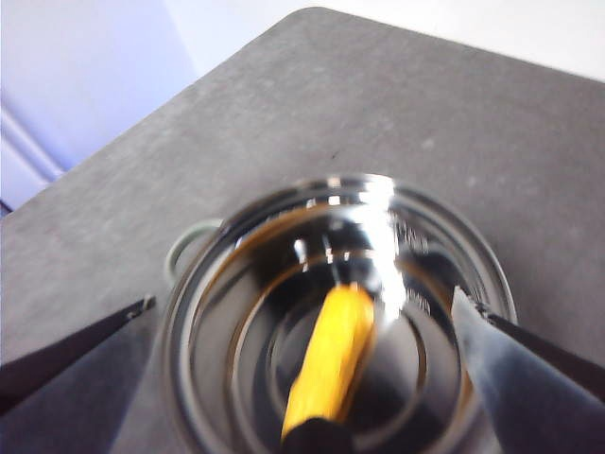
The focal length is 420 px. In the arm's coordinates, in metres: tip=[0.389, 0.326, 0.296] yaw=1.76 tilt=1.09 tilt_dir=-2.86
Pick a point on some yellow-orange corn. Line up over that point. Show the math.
Yellow-orange corn: pixel (331, 363)
Going straight down, the gripper lands: below the image
Gap right in the image ~ -0.014 m
Gap up in the image ~ 0.061 m
Image right, in the arm's axes = (cos(yaw), sin(yaw)) = (cos(1.76), sin(1.76)) = (-0.188, 0.982)
Image up, in the arm's axes = (-sin(yaw), cos(yaw)) = (-0.982, -0.188)
Move = gap right * image right + gap up * image up = -0.014 * (-0.188, 0.982) + 0.061 * (-0.982, -0.188) = (-0.057, -0.025) m
New position = tip + move = (0.389, 0.326) + (-0.057, -0.025) = (0.332, 0.301) m
Length of the move = sqrt((-0.057)**2 + (-0.025)**2) = 0.062 m
Already lined up (within 0.02 m)? 0.062 >= 0.02, so no
